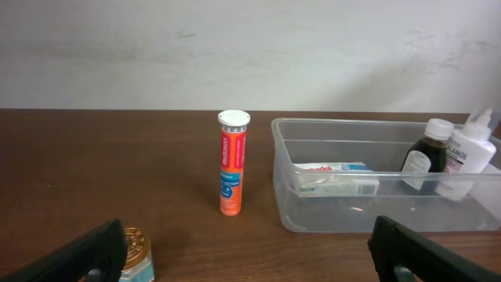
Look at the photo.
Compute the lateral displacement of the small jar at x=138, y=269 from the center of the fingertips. 97 millimetres to the left.
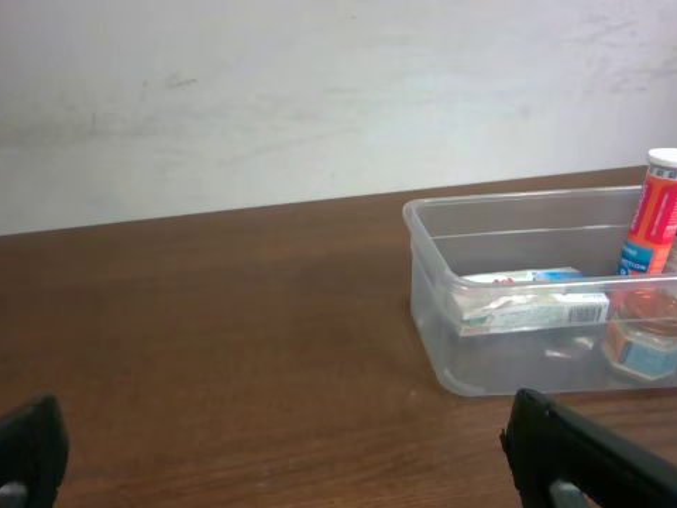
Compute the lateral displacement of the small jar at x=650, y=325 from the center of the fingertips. 225 millimetres to the right.
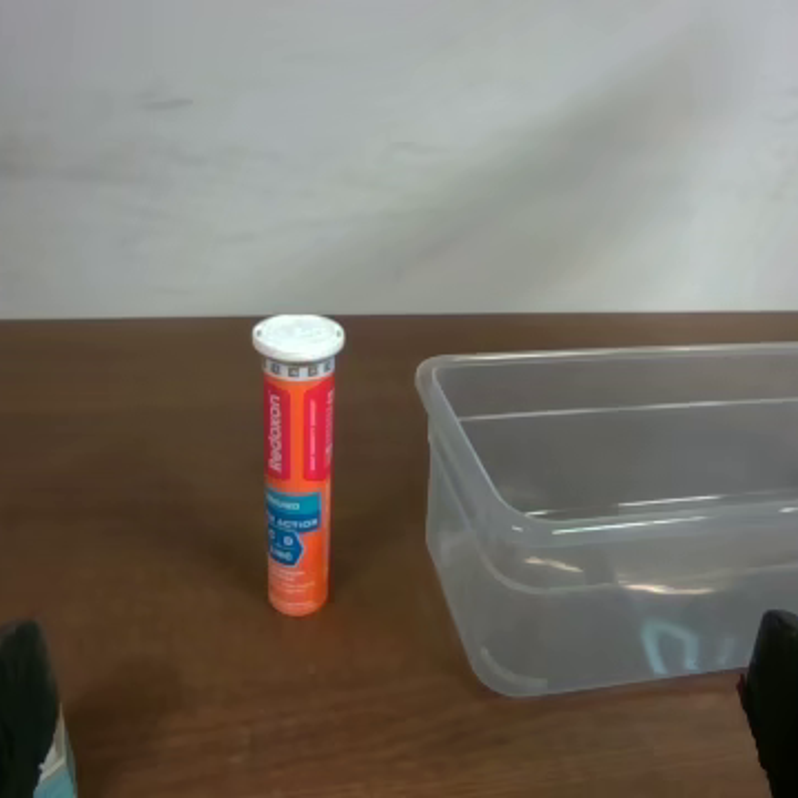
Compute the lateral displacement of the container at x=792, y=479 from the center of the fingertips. 231 millimetres to the right.
